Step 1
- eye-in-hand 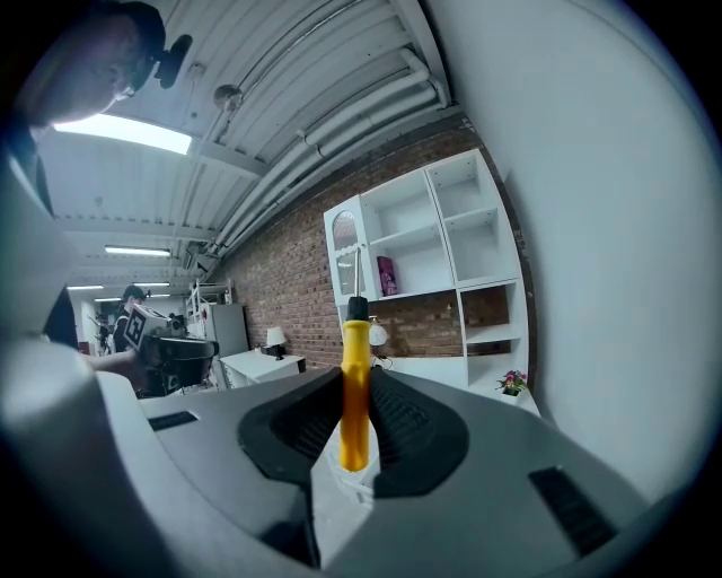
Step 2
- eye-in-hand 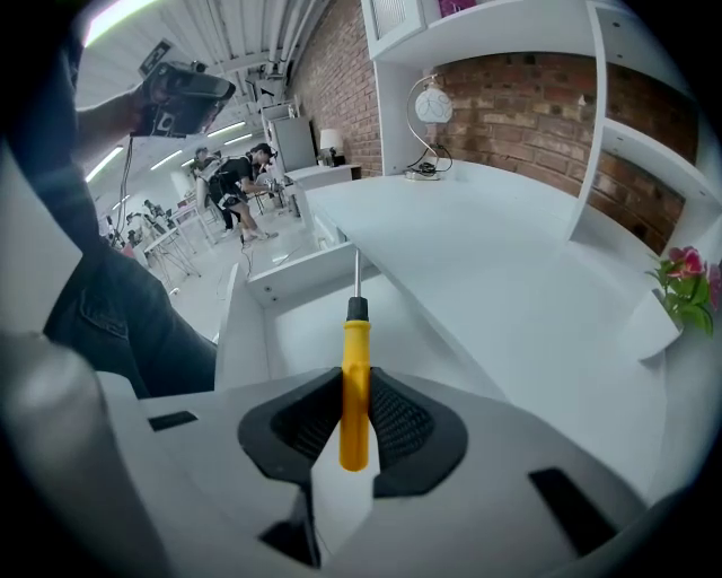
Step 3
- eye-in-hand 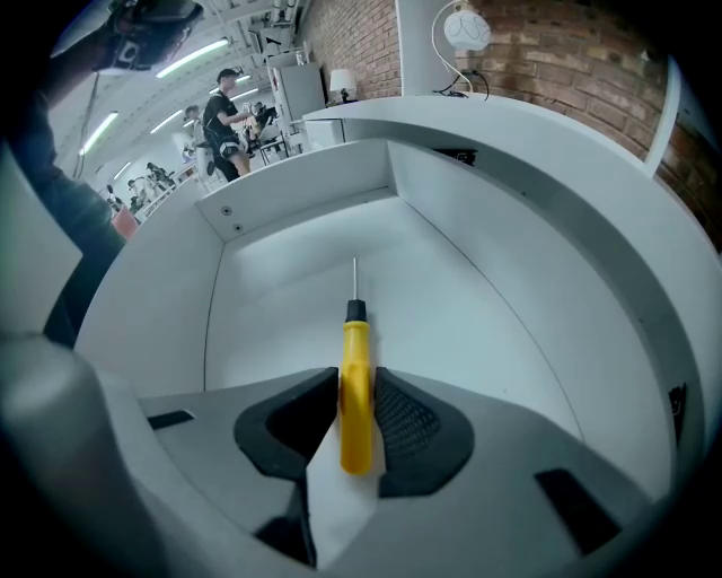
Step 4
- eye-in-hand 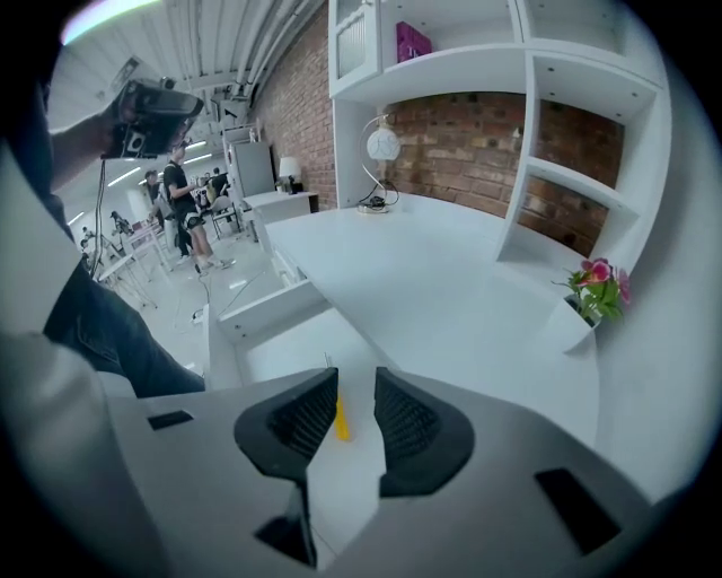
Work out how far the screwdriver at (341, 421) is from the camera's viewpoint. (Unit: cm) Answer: 23.6 centimeters
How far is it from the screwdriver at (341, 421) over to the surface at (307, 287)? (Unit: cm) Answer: 30.2 centimeters
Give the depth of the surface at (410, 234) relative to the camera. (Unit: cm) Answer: 51.3 centimeters
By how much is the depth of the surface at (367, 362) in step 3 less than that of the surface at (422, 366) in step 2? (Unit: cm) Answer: 12.7 centimeters
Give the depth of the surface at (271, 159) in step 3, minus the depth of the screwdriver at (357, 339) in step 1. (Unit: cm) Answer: 271.2 centimeters
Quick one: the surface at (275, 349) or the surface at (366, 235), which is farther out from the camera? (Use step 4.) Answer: the surface at (366, 235)
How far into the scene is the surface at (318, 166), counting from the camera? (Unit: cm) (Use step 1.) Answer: 139.5 centimeters
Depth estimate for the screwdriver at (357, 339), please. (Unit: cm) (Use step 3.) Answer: 11.7 centimeters
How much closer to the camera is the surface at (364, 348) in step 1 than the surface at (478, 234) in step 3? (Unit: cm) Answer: 2.3 centimeters
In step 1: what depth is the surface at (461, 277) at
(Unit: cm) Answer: 91.4 centimeters
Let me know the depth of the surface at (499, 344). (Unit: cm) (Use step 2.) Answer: 11.8 centimeters
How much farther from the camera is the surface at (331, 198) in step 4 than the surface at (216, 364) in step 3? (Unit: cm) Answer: 125.2 centimeters
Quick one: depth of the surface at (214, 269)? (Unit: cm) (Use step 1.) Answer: 331.1 centimeters
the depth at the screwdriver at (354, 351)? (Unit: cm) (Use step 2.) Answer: 11.1 centimeters
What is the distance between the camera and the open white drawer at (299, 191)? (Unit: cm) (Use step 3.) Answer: 22.7 centimeters
